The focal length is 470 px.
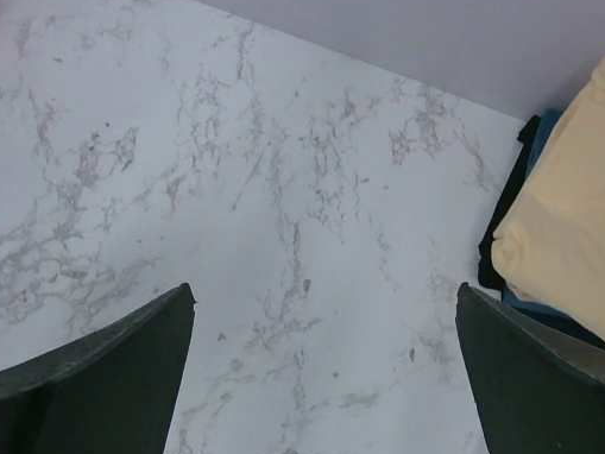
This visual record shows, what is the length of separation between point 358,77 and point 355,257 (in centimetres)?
25.2

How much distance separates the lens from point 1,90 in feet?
1.91

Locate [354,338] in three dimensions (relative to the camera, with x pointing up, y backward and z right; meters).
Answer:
(-0.113, -0.468, 0.053)

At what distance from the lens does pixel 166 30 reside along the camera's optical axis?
2.077 feet

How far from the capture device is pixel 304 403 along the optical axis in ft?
1.45

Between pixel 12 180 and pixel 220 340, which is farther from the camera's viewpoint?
pixel 12 180

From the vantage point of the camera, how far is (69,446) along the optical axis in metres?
0.08

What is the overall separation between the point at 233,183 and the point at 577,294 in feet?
1.23

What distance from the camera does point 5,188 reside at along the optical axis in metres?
0.53

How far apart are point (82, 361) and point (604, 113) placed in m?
0.50

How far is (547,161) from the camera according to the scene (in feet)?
1.50

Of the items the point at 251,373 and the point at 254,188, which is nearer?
the point at 251,373

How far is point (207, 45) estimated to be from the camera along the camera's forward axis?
624 mm

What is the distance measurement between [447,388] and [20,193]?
50.0 centimetres

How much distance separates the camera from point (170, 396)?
4.99 inches

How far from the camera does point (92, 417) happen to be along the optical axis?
3.48 inches

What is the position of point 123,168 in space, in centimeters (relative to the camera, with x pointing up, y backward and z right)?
(6.7, -54.3, -20.4)

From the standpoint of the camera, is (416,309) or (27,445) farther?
(416,309)

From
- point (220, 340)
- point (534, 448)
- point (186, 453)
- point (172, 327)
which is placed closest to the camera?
point (534, 448)

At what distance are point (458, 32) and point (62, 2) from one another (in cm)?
52.4

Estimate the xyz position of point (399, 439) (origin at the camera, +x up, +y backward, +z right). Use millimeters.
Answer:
(-200, -429, 92)

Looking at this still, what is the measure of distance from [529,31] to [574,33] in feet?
0.14

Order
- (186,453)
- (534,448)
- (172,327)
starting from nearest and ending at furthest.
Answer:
1. (534,448)
2. (172,327)
3. (186,453)
